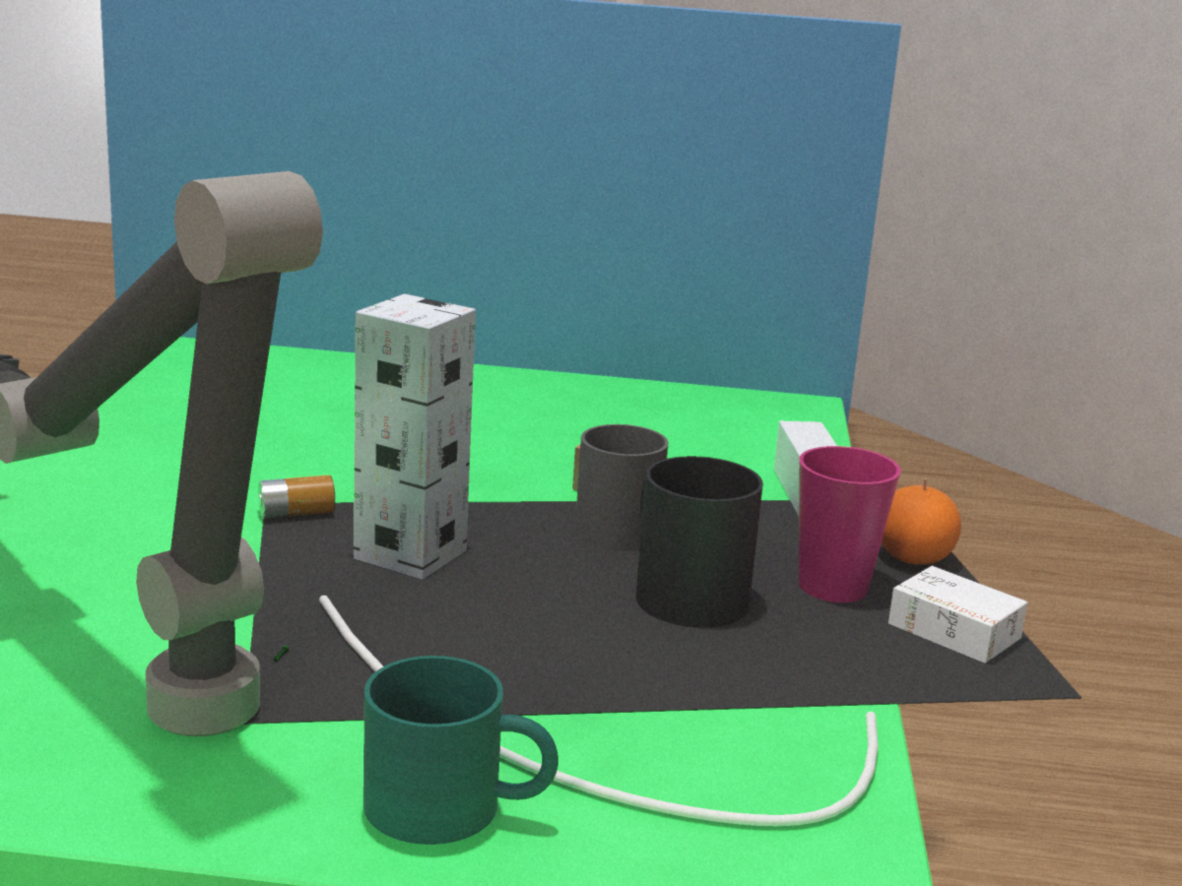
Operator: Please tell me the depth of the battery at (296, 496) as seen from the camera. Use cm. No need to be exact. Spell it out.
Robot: one hundred twenty-seven centimetres
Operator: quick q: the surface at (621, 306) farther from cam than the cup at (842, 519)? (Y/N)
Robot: Y
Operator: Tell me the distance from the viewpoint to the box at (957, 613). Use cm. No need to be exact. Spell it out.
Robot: one hundred twelve centimetres
